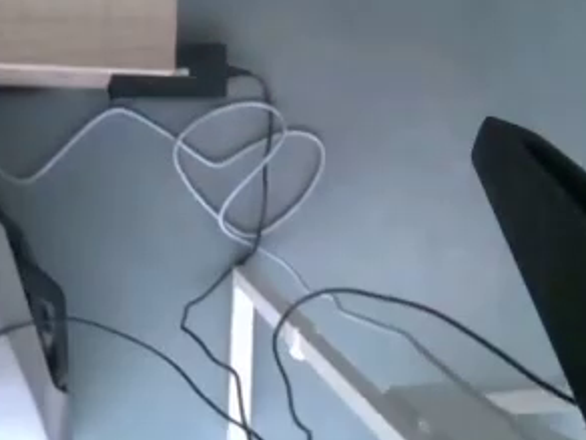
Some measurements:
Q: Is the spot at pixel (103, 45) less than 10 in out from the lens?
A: No
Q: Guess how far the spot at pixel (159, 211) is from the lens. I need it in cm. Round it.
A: Roughly 117 cm.
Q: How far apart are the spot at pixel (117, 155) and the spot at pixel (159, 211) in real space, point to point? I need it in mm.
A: roughly 129 mm
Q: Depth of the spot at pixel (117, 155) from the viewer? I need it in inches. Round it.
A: I'd say 44 in.
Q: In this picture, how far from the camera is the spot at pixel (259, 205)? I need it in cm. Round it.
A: Roughly 122 cm from the viewpoint.
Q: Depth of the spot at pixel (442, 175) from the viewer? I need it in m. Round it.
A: Approximately 1.32 m.
